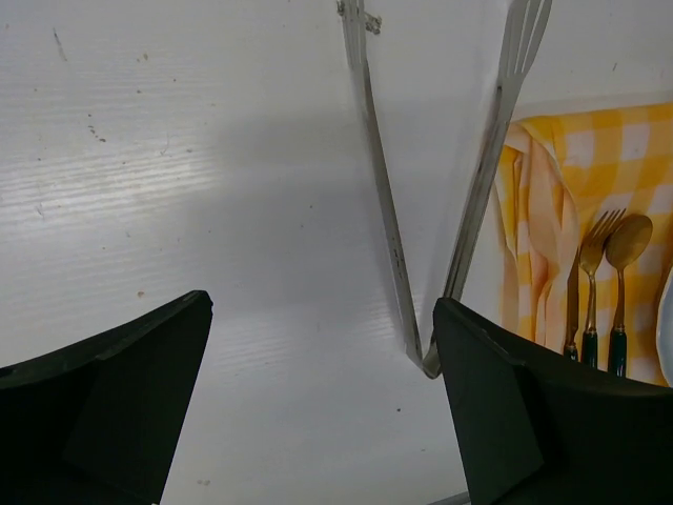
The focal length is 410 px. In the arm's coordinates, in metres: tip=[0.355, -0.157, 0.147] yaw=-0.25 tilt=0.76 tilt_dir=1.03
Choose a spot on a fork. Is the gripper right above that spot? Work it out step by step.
Fork: at (602, 230)
Spot straight below the gripper: (276, 249)
Error right in the image ≈ 0.257 m
Error up in the image ≈ 0.010 m
Image right, in the arm's axes = (cos(yaw), sin(yaw)) = (cos(-0.25), sin(-0.25)) = (0.969, -0.247)
Image up, in the arm's axes = (-sin(yaw), cos(yaw)) = (0.247, 0.969)
Move = error right × image right + error up × image up = 0.257 × (0.969, -0.247) + 0.010 × (0.247, 0.969) = (0.252, -0.054) m
Goal = tip + move = (0.355, -0.157) + (0.252, -0.054) = (0.607, -0.211) m
Length of the move = √(0.252² + (-0.054)²) = 0.258 m
Lined up (within 0.02 m)? 0.258 ≥ 0.02, so no
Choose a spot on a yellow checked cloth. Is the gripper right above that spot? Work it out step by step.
Yellow checked cloth: at (571, 167)
Spot straight below the gripper: (276, 249)
Error right in the image ≈ 0.203 m
Error up in the image ≈ 0.057 m
Image right, in the arm's axes = (cos(yaw), sin(yaw)) = (cos(-0.25), sin(-0.25)) = (0.969, -0.247)
Image up, in the arm's axes = (-sin(yaw), cos(yaw)) = (0.247, 0.969)
Move = error right × image right + error up × image up = 0.203 × (0.969, -0.247) + 0.057 × (0.247, 0.969) = (0.211, 0.005) m
Goal = tip + move = (0.355, -0.157) + (0.211, 0.005) = (0.566, -0.152) m
Length of the move = √(0.211² + 0.005²) = 0.211 m
Lined up (within 0.02 m)? 0.211 ≥ 0.02, so no
